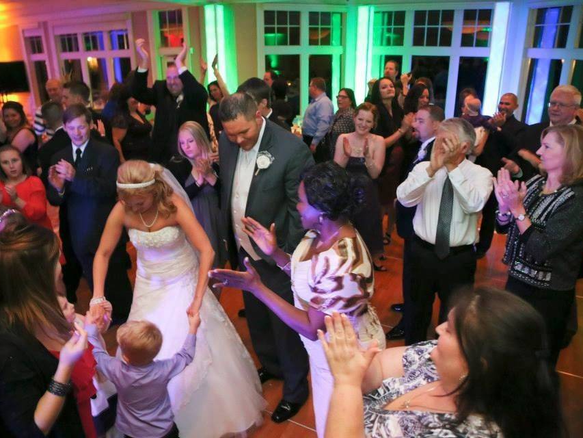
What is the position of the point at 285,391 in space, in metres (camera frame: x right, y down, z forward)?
(-0.04, 1.02, 2.75)

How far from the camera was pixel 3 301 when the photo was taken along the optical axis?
4.71 feet

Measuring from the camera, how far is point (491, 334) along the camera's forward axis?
1.13 meters

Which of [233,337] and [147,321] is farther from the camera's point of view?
[233,337]

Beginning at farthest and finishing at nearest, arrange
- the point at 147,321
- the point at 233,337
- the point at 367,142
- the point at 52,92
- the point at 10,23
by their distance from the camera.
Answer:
the point at 10,23, the point at 52,92, the point at 367,142, the point at 233,337, the point at 147,321

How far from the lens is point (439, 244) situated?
2715 millimetres

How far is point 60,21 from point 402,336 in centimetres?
1176

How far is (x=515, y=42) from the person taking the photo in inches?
317

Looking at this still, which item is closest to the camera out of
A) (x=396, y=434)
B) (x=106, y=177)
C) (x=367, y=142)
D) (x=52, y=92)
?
(x=396, y=434)

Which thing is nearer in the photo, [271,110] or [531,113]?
[271,110]

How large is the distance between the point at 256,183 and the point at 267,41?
7.65 m

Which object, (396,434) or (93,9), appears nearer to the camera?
(396,434)

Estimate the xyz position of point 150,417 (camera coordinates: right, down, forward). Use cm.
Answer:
(-67, 94, 219)

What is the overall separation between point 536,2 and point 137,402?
27.1 ft

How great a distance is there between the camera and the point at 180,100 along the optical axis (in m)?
4.28

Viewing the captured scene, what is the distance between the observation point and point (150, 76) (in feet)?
32.7

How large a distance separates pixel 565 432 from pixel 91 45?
12401 millimetres

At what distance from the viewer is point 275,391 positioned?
9.63 ft

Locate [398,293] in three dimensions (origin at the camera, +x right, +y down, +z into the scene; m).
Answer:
(0.94, 0.66, 4.12)

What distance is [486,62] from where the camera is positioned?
340 inches

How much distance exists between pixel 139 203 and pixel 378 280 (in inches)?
101

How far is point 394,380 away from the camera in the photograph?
4.89 ft

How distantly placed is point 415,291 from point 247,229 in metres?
1.35
